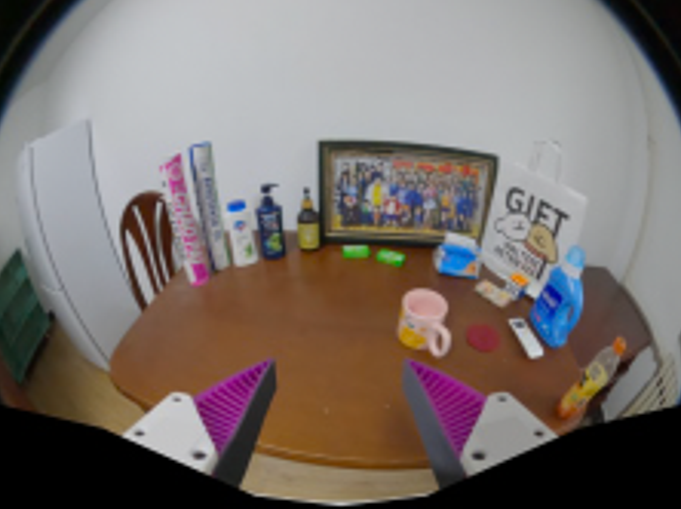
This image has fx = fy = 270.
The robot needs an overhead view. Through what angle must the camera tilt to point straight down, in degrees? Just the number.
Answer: 60
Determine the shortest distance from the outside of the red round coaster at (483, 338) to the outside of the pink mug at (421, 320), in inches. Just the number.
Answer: 2.3
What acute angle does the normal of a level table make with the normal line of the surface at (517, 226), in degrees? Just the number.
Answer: 86
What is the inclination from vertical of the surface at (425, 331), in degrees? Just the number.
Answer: 1
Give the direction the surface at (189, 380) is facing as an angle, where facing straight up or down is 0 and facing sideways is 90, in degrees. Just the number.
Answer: 0
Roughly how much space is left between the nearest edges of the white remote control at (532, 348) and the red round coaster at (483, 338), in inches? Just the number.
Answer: 1.8
